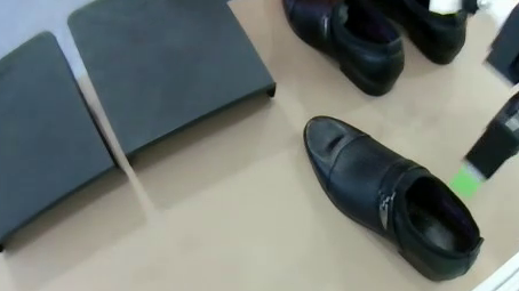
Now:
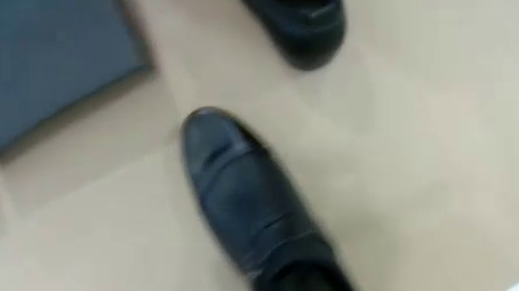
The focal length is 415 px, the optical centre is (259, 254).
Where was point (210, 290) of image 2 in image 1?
[340, 249]
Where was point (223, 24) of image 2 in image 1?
[314, 70]
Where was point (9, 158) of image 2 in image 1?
[150, 162]
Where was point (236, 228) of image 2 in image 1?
[363, 182]
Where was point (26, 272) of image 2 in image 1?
[166, 257]
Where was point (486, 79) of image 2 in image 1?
[489, 91]
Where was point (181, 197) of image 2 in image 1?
[306, 183]
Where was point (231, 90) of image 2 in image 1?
[329, 110]
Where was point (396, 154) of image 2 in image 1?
[447, 142]
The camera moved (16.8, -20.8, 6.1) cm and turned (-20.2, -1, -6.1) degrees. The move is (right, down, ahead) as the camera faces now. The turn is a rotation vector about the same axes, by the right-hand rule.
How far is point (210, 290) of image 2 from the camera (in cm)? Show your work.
Match in image 1: (340, 249)
Lens distortion: small
With the camera's turn undone = (340, 249) rotated by (20.2, 1, 6.1) degrees = (362, 106)
Disparity in y = 106 - 290 = -184 px
Pixels from centre = 106 - 254 = -148 px
Depth = (focal length × move down - pixels from centre × move ahead) / disparity = (415 × (-20.8) - (-148) × 6.1) / (-184) = (-8632 - (-902.8)) / (-184) = -7729.2 / (-184) = 42.0 cm
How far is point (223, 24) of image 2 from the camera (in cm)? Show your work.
Match in image 1: (314, 70)
Lens distortion: too large to triangulate
Estimated depth ≈ 38.7 cm
